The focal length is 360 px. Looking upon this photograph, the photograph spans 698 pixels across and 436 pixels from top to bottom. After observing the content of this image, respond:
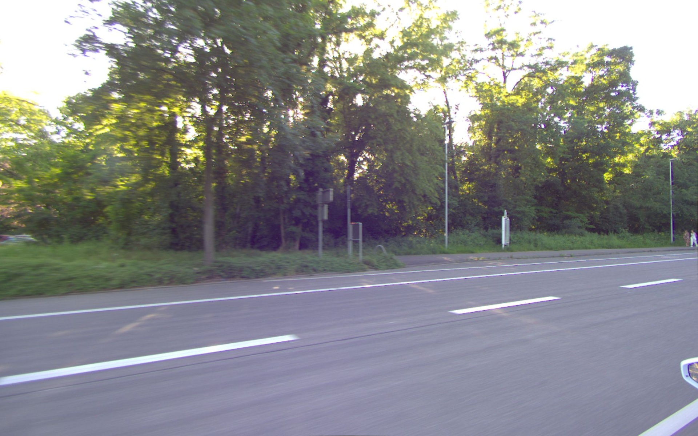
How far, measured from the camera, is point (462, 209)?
3314 cm

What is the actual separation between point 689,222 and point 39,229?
59032 mm

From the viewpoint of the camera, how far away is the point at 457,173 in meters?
35.0

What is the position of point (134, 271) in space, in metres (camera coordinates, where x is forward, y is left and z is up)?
(10.09, 6.13, -1.37)

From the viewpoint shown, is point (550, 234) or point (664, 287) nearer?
point (664, 287)

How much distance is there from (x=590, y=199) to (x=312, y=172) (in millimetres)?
30791

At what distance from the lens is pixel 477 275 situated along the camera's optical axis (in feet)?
36.8

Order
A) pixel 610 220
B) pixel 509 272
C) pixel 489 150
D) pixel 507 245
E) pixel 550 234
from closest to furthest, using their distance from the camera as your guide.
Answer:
pixel 509 272 < pixel 507 245 < pixel 550 234 < pixel 489 150 < pixel 610 220

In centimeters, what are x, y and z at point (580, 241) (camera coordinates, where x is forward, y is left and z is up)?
(3102, -1983, -173)

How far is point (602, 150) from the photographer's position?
34.2 meters

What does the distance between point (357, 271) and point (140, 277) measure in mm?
6802

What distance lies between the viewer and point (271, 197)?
1967cm

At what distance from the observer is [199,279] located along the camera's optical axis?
35.1 feet

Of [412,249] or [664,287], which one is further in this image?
[412,249]

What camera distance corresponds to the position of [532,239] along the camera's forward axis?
96.1 ft

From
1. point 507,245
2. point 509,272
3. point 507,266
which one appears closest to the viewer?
point 509,272

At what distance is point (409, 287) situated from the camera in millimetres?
9079

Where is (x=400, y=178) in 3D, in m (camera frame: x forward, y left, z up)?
(19.36, -2.63, 2.20)

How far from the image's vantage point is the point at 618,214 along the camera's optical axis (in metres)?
37.8

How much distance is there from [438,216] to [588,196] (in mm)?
15465

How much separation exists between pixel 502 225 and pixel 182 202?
71.5 feet

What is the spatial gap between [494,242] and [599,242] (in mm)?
11956

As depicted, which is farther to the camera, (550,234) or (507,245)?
(550,234)
